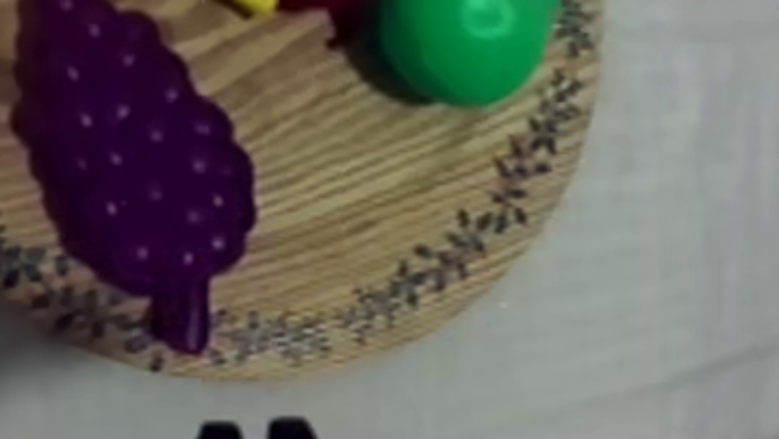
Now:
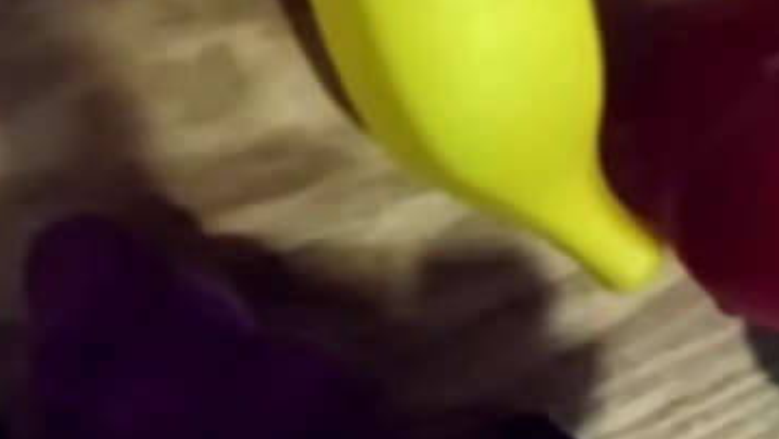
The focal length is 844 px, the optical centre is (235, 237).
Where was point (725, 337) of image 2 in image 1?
[339, 62]
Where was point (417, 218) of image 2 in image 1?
[179, 4]
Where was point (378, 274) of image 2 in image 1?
[165, 29]
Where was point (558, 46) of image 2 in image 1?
out of view
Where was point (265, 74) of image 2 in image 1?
out of view
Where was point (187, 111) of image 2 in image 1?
out of view
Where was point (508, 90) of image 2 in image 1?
out of view
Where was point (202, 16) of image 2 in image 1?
out of view
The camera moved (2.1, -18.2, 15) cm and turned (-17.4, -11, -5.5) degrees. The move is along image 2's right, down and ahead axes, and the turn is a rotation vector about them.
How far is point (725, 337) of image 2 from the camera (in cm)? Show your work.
Same point in image 1: (339, 62)
Lens distortion: too large to triangulate
Estimated depth ~ 14.2 cm
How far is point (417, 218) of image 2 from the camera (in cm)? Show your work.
Same point in image 1: (179, 4)
Lens distortion: small
Without the rotation = (179, 4) rotated by (17.4, 11, 5.5) degrees = (387, -309)
Shift in y = -309 - 218 = -527 px
Pixels from centre = -309 - 237 = -546 px
Depth = (focal length * move down - pixels from centre * move ahead) / shift = (844 * (-18.2) - (-546) * 15) / (-527) = (-15360.8 - (-8190)) / (-527) = -7170.8 / (-527) = 13.6 cm
